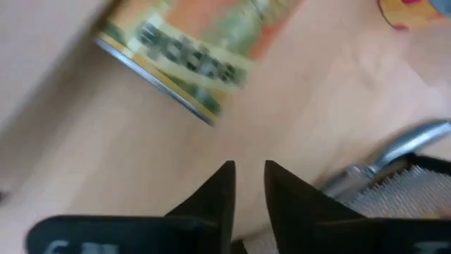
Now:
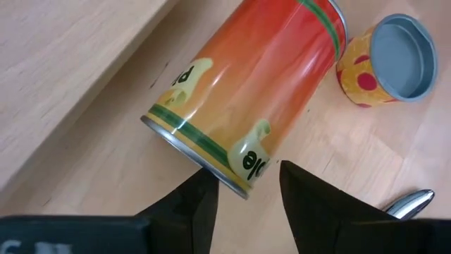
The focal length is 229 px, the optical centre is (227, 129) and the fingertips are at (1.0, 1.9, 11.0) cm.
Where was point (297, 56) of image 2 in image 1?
out of view
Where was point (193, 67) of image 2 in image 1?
out of view
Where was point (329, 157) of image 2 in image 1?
[357, 78]
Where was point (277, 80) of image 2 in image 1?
out of view
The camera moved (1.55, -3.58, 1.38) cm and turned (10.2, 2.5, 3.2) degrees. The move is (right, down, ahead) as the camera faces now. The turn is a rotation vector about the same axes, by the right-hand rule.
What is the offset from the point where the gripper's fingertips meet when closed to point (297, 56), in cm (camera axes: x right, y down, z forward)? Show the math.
Same point in image 1: out of view, so can't triangulate
Estimated depth ≈ 9.7 cm
Right of the camera = (x - centre x) * depth / focal length = (297 - 227) * 9.7 / 229 = 3.0 cm
Down from the camera = (y - centre y) * depth / focal length = (56 - 129) * 9.7 / 229 = -3.1 cm
Offset = (right, down, depth) - fingertips = (3.0, -3.1, 9.7) - (1.0, 1.9, 11.0) = (2.0, -5.0, -1.3) cm
Would closing now pinch that exact spot? no
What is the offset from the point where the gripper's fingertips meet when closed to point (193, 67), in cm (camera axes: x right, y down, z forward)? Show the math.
Same point in image 1: out of view, so can't triangulate
Estimated depth ≈ 9.5 cm
Right of the camera = (x - centre x) * depth / focal length = (193 - 227) * 9.5 / 229 = -1.4 cm
Down from the camera = (y - centre y) * depth / focal length = (67 - 129) * 9.5 / 229 = -2.6 cm
Offset = (right, down, depth) - fingertips = (-1.4, -2.6, 9.5) - (1.0, 1.9, 11.0) = (-2.4, -4.5, -1.5) cm
Would closing now pinch that exact spot? no
